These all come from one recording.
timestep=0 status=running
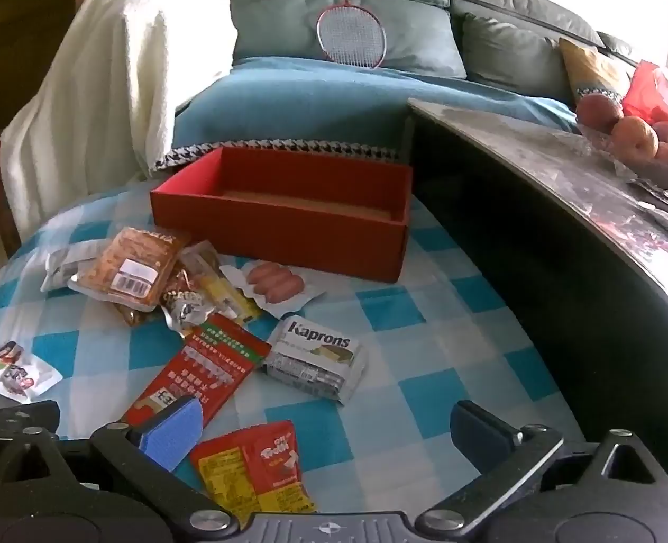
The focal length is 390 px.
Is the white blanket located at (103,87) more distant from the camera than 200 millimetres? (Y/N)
Y.
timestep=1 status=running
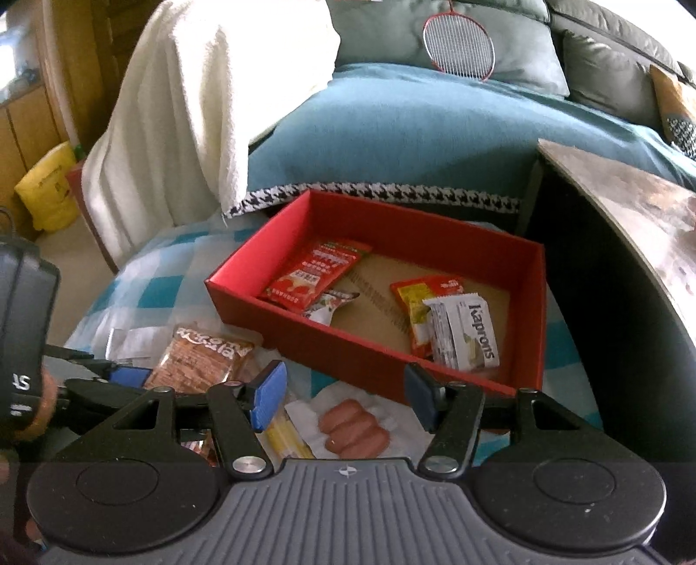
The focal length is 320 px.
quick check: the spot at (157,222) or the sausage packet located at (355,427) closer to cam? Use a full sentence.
Between the spot at (157,222) and the sausage packet located at (355,427), the one more in the foreground is the sausage packet located at (355,427).
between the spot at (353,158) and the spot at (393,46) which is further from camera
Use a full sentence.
For the spot at (353,158) versus the spot at (393,46), the deeper object is the spot at (393,46).
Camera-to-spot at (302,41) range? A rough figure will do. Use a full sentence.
The camera is separated from the spot at (302,41) by 413 millimetres.
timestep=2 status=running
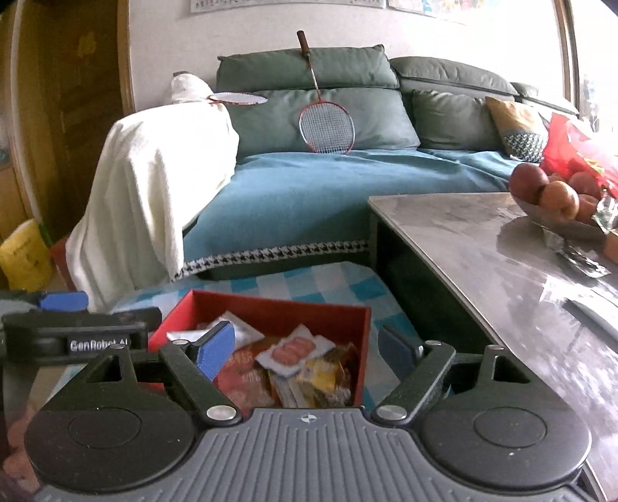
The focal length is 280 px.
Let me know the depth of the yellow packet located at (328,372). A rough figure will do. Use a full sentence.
Relative to the camera, the yellow packet located at (328,372) sits at a depth of 299 millimetres.
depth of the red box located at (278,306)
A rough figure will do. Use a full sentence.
Seen from the camera, the red box located at (278,306) lies at a depth of 379 millimetres.
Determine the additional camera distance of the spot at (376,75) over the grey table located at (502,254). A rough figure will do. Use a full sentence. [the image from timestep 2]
The spot at (376,75) is more remote from the camera than the grey table located at (502,254) by 716 millimetres.
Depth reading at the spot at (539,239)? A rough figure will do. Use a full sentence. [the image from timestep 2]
The camera is separated from the spot at (539,239) by 327 millimetres.
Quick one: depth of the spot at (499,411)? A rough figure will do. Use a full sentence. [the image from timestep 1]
The estimated depth of the spot at (499,411) from the camera is 81 millimetres.
